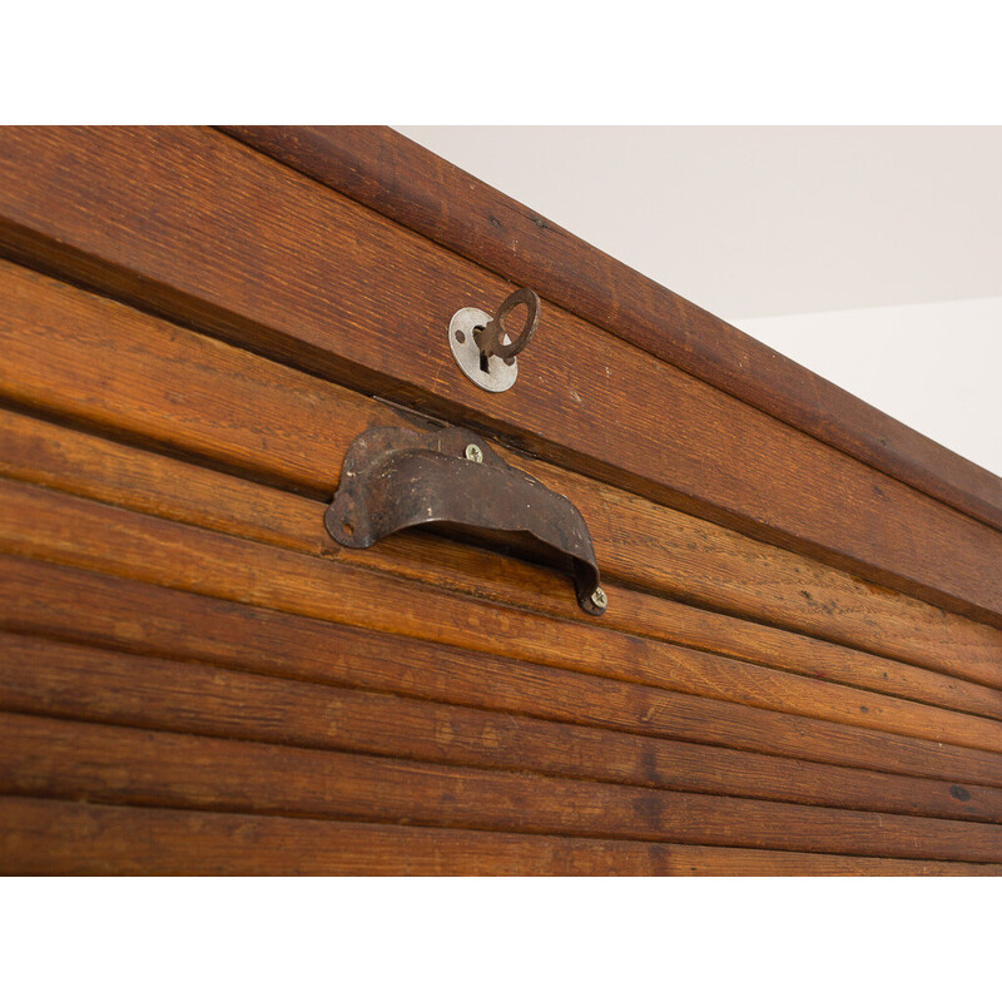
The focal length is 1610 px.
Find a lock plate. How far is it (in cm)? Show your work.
Location: (472, 355)
Edge pixels: (455, 313), (502, 392)
Size in pixels = √((502 − 455)² + (392 − 313)²) = 92 px
True size ≈ 3.2 cm
Distance from the camera = focal length × true size / size in pixels = 1610 × 3.2 / 92 = 56.0 cm
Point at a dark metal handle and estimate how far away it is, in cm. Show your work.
Location: (460, 501)
Edge pixels: (345, 464), (590, 544)
Size in pixels = √((590 − 345)² + (544 − 464)²) = 258 px
True size ≈ 8.2 cm
Distance from the camera = focal length × true size / size in pixels = 1610 × 8.2 / 258 = 51.2 cm
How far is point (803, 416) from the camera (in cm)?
68.5
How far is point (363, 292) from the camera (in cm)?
53.0
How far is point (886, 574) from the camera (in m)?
0.70
